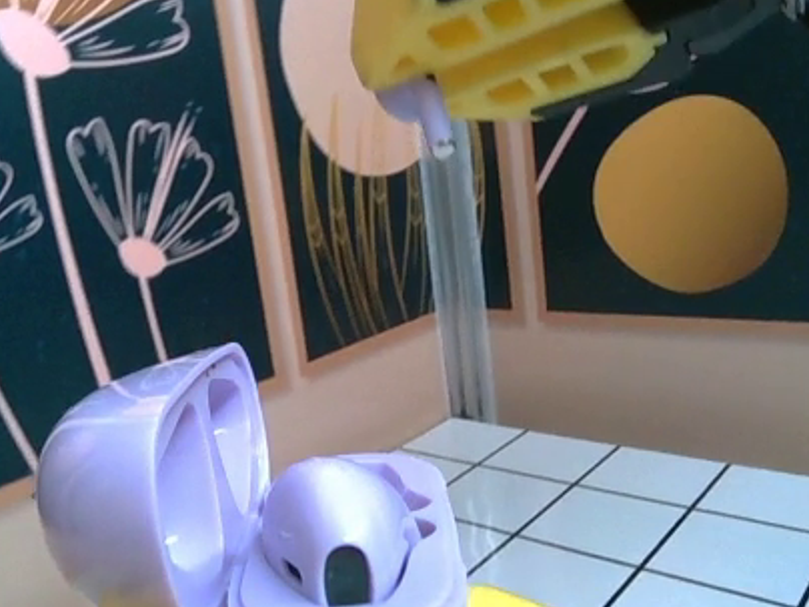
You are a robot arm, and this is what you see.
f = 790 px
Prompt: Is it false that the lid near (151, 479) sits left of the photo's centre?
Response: no

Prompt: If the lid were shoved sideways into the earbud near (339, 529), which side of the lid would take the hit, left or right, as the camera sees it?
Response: right

